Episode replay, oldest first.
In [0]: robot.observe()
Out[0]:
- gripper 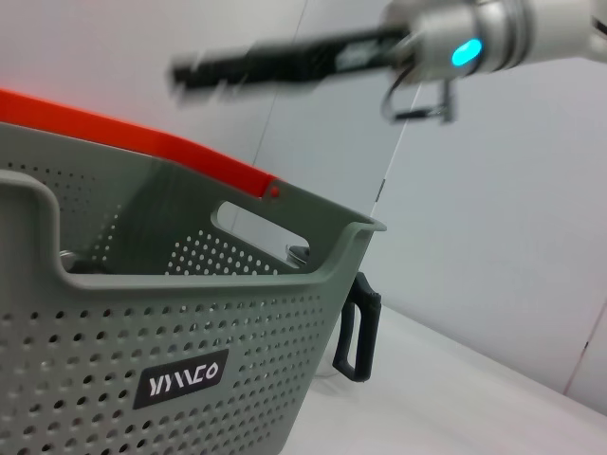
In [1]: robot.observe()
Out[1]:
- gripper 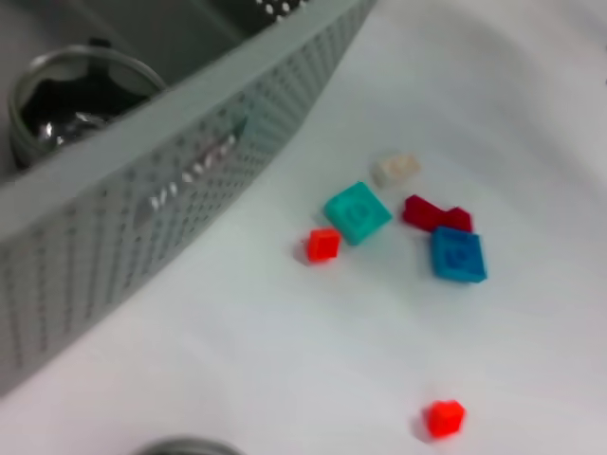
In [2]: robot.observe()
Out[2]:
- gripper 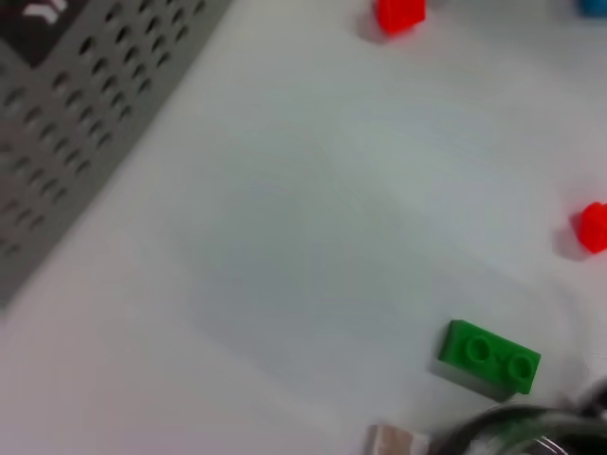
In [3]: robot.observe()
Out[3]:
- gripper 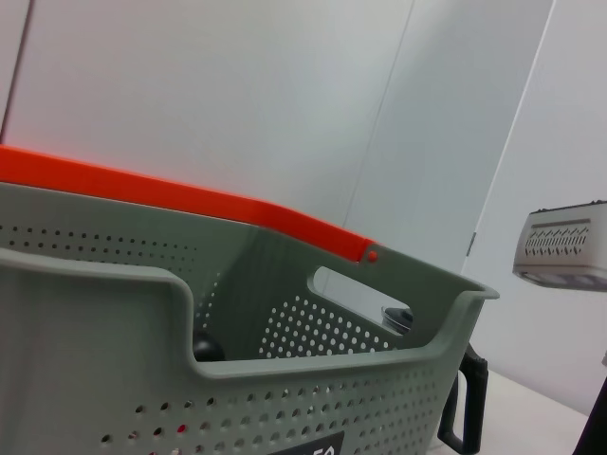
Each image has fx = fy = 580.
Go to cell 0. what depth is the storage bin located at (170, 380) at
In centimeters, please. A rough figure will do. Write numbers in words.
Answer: Twenty-eight centimetres
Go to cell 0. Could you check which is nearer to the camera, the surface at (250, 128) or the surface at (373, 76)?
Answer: The surface at (250, 128)
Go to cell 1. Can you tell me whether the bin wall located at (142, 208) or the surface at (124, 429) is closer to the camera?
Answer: The bin wall located at (142, 208)
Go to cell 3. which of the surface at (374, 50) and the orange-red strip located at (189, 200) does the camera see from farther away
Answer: The surface at (374, 50)
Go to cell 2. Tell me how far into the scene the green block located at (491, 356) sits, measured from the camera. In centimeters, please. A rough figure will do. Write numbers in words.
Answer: Twenty centimetres
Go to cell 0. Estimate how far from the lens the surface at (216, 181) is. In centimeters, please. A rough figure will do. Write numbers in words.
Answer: Fifty-two centimetres
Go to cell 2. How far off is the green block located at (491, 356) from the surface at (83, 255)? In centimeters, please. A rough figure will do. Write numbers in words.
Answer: Fifteen centimetres
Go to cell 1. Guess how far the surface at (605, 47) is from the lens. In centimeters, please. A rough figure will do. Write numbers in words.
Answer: Sixty centimetres
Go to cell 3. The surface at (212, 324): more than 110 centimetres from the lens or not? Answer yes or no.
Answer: No
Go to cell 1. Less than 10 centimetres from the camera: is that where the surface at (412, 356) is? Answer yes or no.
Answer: No
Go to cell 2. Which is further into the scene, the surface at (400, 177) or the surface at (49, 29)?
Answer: The surface at (400, 177)
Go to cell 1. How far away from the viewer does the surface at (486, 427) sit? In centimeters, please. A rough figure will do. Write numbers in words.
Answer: Thirty-three centimetres
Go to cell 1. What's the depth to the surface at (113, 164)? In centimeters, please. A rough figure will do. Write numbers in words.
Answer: Fourteen centimetres
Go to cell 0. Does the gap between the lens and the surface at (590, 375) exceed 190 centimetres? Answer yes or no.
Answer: No
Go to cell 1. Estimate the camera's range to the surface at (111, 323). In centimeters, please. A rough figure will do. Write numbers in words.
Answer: Twenty-eight centimetres
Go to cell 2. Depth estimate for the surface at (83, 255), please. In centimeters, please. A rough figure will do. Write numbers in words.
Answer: Twenty centimetres
